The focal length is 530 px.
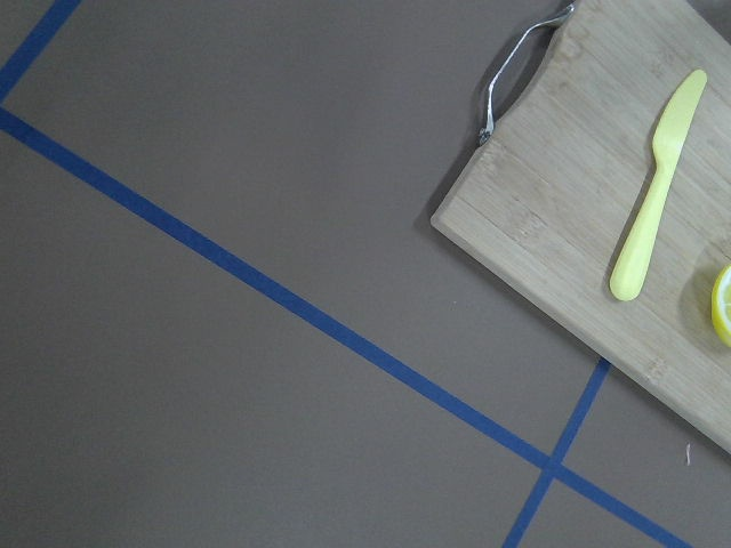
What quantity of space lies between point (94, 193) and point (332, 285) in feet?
0.460

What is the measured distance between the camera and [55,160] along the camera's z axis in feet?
0.926

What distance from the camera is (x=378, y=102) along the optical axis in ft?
1.071

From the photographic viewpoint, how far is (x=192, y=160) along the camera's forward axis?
11.78 inches

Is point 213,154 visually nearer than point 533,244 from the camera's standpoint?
Yes

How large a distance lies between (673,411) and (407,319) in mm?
210

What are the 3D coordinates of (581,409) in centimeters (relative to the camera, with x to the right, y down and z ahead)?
(14.6, 8.9, 35.9)

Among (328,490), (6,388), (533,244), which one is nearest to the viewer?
(6,388)

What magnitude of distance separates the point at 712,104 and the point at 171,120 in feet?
1.197

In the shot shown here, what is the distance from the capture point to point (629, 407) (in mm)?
369

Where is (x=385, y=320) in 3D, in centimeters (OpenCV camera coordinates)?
(1.2, 2.6, 32.6)

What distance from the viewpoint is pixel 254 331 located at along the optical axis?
307 mm

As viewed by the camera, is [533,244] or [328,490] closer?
[328,490]

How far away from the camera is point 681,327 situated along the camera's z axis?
0.364 metres

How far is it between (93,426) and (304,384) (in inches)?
4.54

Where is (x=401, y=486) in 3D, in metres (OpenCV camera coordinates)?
(0.022, 0.129, 0.327)

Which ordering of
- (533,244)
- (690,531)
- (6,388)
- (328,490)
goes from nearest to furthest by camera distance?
(6,388) → (328,490) → (533,244) → (690,531)

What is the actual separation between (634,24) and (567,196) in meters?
0.133

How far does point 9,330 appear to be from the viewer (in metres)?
0.276

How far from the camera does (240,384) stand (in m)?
0.304

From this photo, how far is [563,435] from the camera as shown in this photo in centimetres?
35.5

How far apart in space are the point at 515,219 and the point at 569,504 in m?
0.194

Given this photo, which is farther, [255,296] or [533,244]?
[533,244]
